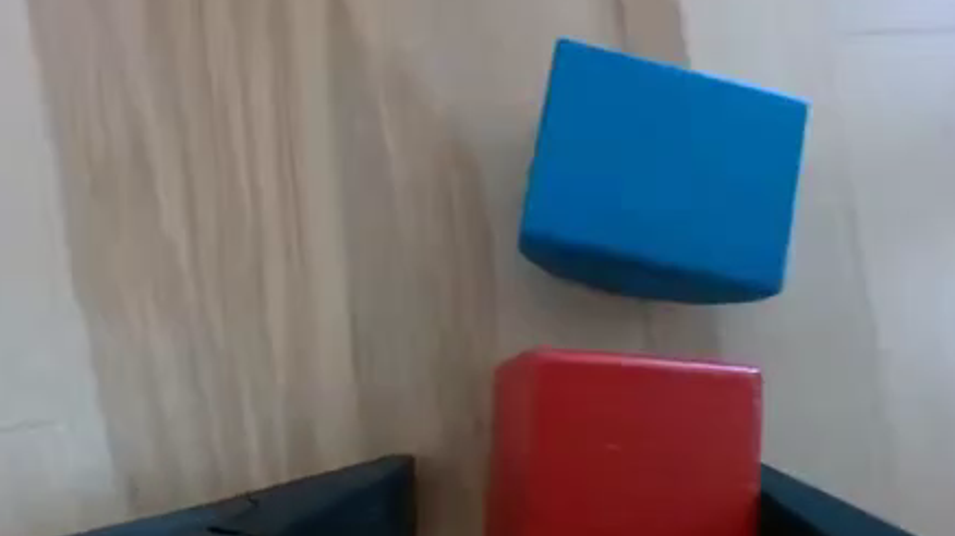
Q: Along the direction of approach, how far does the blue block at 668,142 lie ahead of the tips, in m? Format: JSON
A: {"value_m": 0.009}
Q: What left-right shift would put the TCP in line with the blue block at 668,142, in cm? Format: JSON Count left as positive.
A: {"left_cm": -1.6}
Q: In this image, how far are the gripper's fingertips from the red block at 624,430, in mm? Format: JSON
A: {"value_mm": 28}
